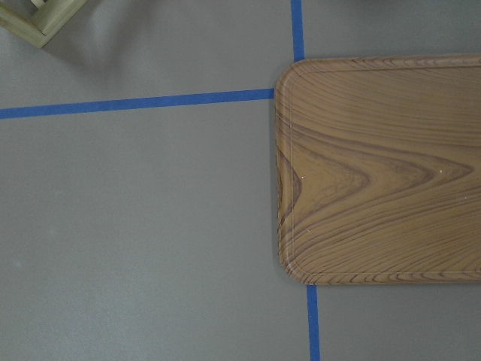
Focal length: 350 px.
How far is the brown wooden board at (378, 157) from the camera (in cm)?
33.1
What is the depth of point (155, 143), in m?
0.348
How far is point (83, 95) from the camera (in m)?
0.348
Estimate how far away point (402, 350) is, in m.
0.347
